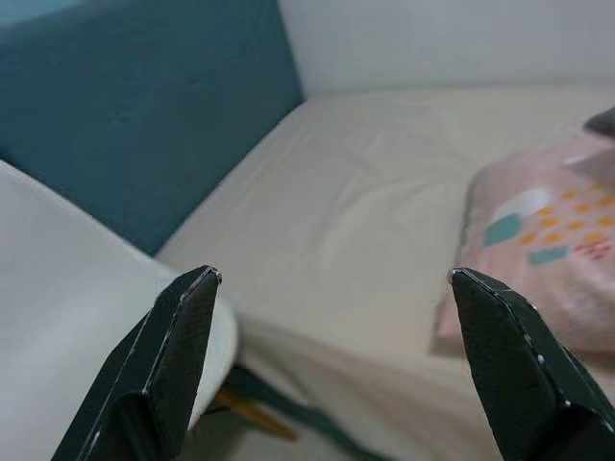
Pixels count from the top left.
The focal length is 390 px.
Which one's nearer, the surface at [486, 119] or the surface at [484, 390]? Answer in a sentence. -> The nearer one is the surface at [484, 390].
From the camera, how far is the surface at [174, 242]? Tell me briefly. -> Depth: 34.3 inches.
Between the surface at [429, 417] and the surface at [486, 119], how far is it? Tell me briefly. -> Looks like 25.2 inches.
